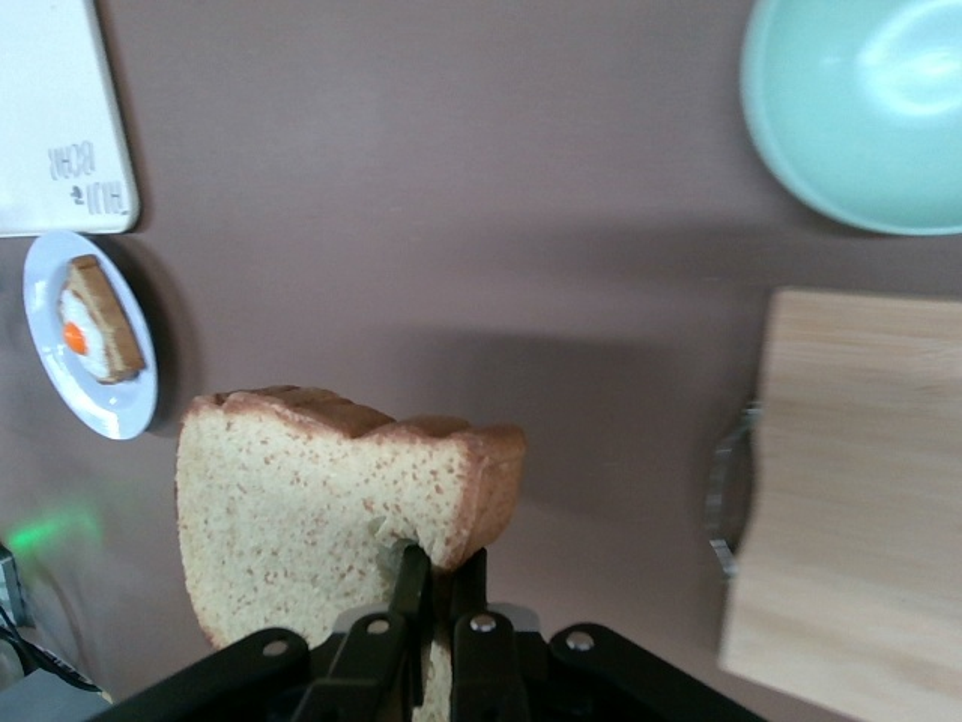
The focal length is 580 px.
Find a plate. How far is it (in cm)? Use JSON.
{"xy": [114, 409], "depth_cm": 60.7}
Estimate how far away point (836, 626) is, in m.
0.314
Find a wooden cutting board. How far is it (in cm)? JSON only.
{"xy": [844, 617], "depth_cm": 31.1}
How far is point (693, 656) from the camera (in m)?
0.376
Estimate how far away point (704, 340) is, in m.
0.320
